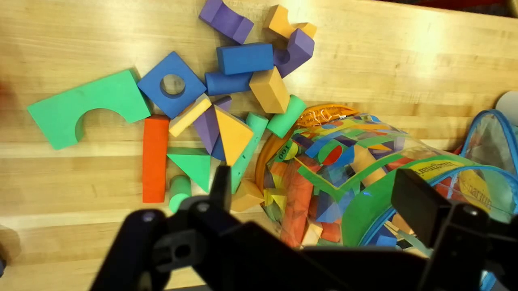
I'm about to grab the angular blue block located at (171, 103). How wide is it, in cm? around 7.5 centimeters
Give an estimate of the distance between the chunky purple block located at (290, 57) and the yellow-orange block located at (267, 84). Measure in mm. around 57 millimeters
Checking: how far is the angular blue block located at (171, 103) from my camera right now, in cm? around 46.5 centimeters
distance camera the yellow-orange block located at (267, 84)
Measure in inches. around 17.9 inches
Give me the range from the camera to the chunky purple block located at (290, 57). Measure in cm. around 46.5 centimeters
